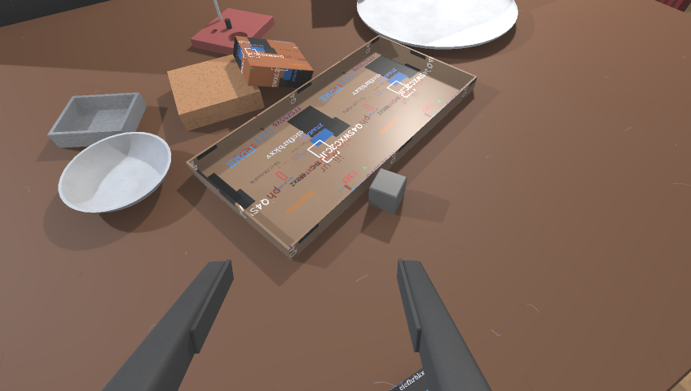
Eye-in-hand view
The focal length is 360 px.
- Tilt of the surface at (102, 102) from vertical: 0 deg
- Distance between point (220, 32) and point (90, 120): 9.1 inches
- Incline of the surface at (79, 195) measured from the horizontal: 41 deg
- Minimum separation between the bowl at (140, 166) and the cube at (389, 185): 8.3 inches
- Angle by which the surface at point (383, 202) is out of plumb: 0 deg
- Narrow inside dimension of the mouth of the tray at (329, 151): 6.2 inches
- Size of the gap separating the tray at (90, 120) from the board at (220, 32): 5.5 inches
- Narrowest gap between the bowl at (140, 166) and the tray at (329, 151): 0.6 inches
